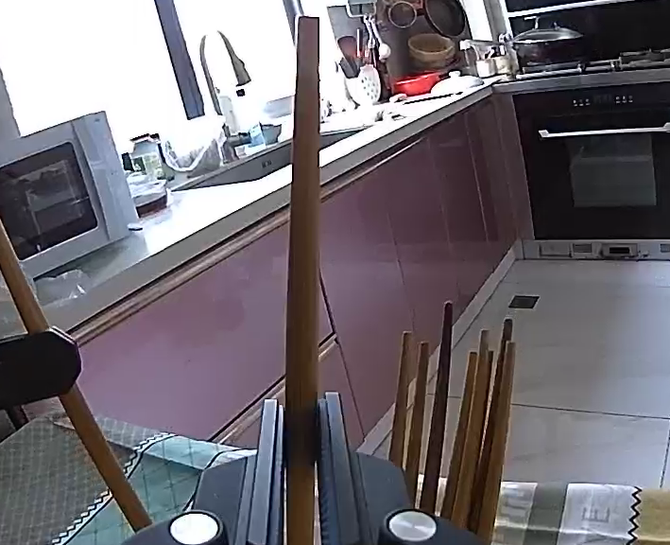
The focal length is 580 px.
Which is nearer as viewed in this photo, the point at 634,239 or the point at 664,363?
the point at 664,363

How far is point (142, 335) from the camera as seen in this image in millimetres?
907

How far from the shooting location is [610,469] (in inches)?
50.43

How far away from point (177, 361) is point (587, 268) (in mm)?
1892

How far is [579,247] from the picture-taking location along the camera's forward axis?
236.5 centimetres

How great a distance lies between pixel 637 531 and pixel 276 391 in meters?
0.928

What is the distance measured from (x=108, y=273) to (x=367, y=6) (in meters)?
2.013

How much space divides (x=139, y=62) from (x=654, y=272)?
81.39 inches

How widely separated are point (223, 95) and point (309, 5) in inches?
34.78

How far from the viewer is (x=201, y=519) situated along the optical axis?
0.080 m

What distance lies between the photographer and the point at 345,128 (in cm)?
192.7

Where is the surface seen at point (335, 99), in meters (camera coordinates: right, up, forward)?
(0.010, 0.727, 2.380)

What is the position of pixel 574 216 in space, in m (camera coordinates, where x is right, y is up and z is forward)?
(1.024, 0.238, 2.328)

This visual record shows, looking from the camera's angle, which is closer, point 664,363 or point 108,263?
point 108,263

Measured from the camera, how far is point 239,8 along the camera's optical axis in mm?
2101

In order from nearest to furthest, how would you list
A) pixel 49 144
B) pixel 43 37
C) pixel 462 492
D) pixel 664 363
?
1. pixel 462 492
2. pixel 49 144
3. pixel 43 37
4. pixel 664 363

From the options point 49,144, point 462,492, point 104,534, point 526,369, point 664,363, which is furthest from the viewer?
point 526,369

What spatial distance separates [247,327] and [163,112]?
3.292ft

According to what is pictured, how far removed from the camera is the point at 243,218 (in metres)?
1.108

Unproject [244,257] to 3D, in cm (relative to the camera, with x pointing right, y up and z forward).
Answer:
(-17.4, 2.8, 110.9)

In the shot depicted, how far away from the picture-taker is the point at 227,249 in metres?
1.071

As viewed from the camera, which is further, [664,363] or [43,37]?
[664,363]

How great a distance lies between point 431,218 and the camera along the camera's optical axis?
1.828 metres
